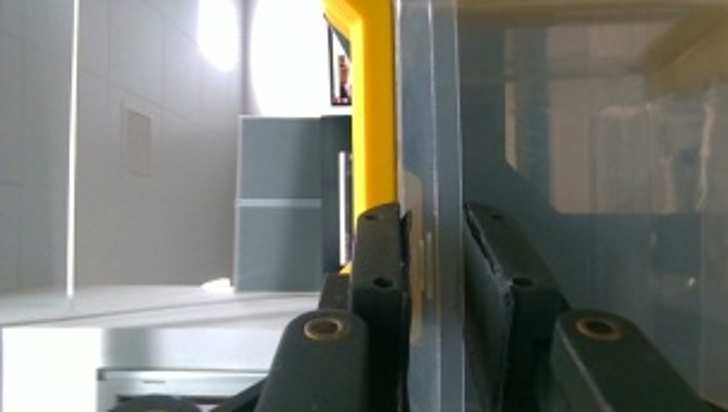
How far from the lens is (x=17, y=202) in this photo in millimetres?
1916

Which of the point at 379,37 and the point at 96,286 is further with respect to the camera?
the point at 96,286

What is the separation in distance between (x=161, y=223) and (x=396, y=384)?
282.8cm

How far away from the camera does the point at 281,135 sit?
195.3 cm

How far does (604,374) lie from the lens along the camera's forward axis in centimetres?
6.1

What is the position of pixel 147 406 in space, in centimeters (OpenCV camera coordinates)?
(-2.5, 2.3, 6.1)

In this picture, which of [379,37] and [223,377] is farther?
[223,377]

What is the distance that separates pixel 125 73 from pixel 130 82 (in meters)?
0.048

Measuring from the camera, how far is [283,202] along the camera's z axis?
1.952 m

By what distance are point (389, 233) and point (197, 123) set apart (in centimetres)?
318.0

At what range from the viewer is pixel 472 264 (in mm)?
90

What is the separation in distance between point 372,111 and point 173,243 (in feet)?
9.464

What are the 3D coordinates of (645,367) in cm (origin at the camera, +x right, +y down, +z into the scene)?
(3.5, 2.0, 6.3)

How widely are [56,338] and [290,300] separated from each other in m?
0.732

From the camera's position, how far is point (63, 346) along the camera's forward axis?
135.5cm

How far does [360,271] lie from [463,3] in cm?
5.5

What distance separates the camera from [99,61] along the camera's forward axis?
232.3cm

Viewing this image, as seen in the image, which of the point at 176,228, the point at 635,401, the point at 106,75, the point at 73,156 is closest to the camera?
the point at 635,401

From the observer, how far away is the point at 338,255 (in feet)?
5.489

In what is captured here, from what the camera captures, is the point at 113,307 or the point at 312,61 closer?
the point at 113,307

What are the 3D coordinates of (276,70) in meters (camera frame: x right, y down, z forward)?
(-0.601, -0.932, 3.609)

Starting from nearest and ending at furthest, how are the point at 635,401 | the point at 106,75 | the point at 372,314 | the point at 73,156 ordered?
the point at 635,401 → the point at 372,314 → the point at 73,156 → the point at 106,75

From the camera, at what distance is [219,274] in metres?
3.213
